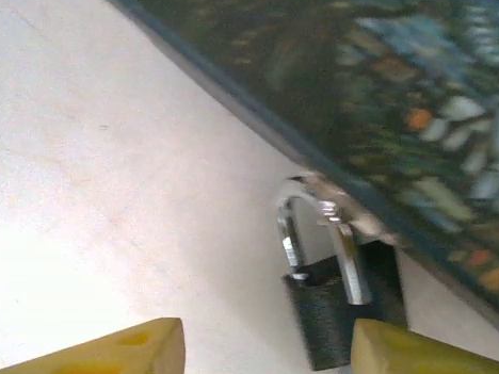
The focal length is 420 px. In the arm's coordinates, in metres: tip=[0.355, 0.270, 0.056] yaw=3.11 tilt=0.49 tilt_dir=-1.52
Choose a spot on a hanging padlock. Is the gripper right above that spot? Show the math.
Hanging padlock: pixel (335, 323)
Going straight down, the gripper lands at: (273, 300)
Error right in the image ≈ 0.016 m
Error up in the image ≈ 0.001 m
Image right, in the arm's axes = (cos(yaw), sin(yaw)) = (cos(3.11), sin(3.11)) = (-1.000, 0.032)
Image up, in the arm's axes = (-sin(yaw), cos(yaw)) = (-0.032, -1.000)
Move = error right * image right + error up * image up = 0.016 * (-1.000, 0.032) + 0.001 * (-0.032, -1.000) = (-0.016, 0.000) m
Goal = tip + move = (0.355, 0.270) + (-0.016, 0.000) = (0.339, 0.270) m
Distance to move = sqrt((-0.016)^2 + 0.000^2) = 0.016 m
Lined up (within 0.02 m)? 0.016 < 0.02, so yes
